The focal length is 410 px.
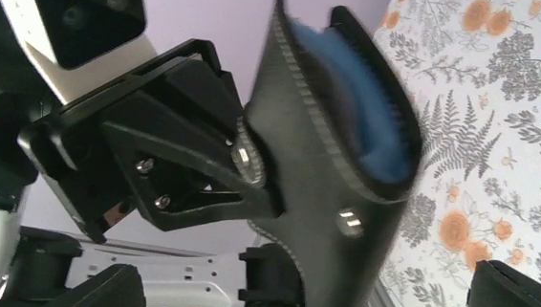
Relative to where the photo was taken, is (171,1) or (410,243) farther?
(171,1)

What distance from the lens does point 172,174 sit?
18.5 cm

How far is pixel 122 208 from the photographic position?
7.97 inches

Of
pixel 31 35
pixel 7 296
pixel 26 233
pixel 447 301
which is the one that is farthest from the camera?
pixel 26 233

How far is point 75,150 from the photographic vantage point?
172 mm

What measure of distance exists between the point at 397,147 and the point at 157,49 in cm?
61.9

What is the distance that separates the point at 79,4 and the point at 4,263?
332mm

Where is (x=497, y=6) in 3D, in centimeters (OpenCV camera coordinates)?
(25.3, -16.4, 42.9)

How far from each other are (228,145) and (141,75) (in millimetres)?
63

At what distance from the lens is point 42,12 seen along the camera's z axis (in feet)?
0.48

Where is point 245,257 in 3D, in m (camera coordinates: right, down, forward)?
(-0.029, 0.124, 0.501)

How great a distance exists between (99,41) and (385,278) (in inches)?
17.32

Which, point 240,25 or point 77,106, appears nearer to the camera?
point 77,106

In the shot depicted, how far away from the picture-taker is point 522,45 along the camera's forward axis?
0.39 meters

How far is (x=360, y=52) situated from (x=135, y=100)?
4.15 inches

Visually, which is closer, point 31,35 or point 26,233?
point 31,35

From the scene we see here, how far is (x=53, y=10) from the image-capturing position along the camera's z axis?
0.15 m

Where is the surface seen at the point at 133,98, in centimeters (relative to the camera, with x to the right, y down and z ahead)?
(-5.6, -2.3, 17.2)

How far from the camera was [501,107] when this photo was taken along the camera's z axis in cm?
39.7

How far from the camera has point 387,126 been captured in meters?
0.09

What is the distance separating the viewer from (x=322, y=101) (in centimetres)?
9.2

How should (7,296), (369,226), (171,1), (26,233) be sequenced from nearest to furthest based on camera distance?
(369,226) < (7,296) < (26,233) < (171,1)
